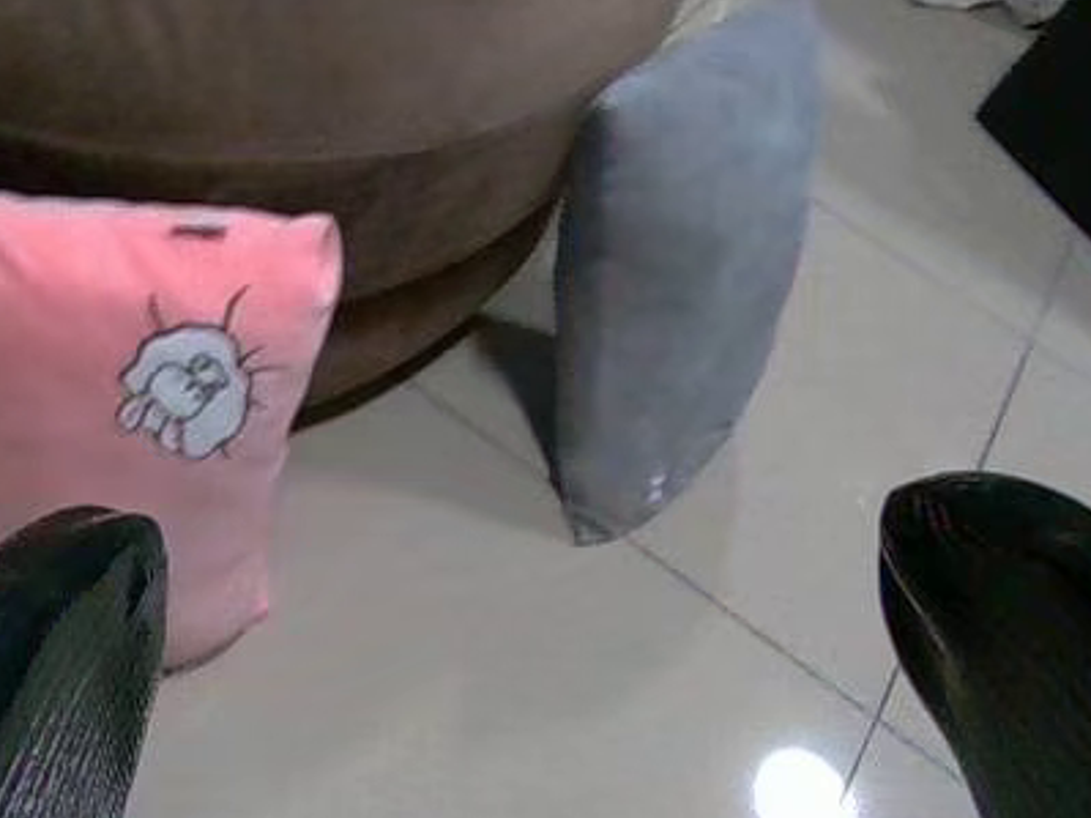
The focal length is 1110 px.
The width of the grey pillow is 17.3 cm.
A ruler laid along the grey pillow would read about 37.8 cm.
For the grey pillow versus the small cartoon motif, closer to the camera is the small cartoon motif.
